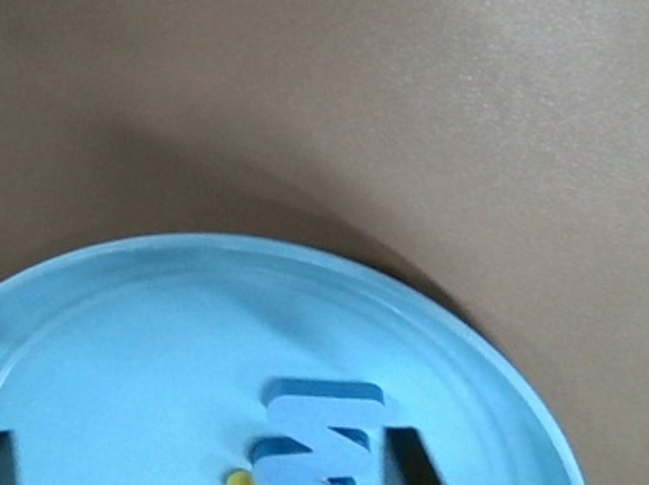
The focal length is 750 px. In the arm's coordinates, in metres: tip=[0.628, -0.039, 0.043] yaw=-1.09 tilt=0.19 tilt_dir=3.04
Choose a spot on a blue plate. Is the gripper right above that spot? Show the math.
Blue plate: at (126, 357)
Going straight down, the gripper lands at: (223, 357)
Offset right in the image ~ -0.027 m
Offset up in the image ~ 0.000 m
Image right, in the arm's axes = (cos(yaw), sin(yaw)) = (cos(-1.09), sin(-1.09)) = (0.462, -0.887)
Image up, in the arm's axes = (-sin(yaw), cos(yaw)) = (0.887, 0.462)
Move = offset right * image right + offset up * image up = -0.027 * (0.462, -0.887) + 0.000 * (0.887, 0.462) = (-0.012, 0.024) m
Target = tip + move = (0.628, -0.039) + (-0.012, 0.024) = (0.616, -0.015) m
Distance to move = sqrt((-0.012)**2 + 0.024**2) = 0.027 m
Lined up (within 0.02 m)? 0.027 >= 0.02, so no
